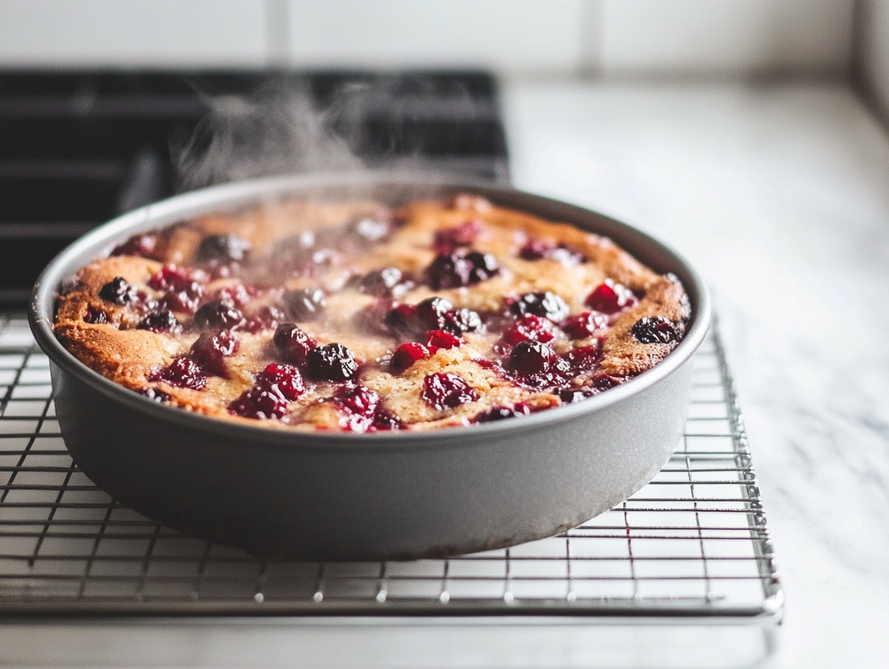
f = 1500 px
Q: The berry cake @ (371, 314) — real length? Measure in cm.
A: 24.4 centimetres
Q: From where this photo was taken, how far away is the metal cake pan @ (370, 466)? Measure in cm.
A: 48.1 centimetres
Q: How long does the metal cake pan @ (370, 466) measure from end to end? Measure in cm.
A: 20.6 centimetres
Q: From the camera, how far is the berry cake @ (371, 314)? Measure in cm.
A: 58.2 centimetres
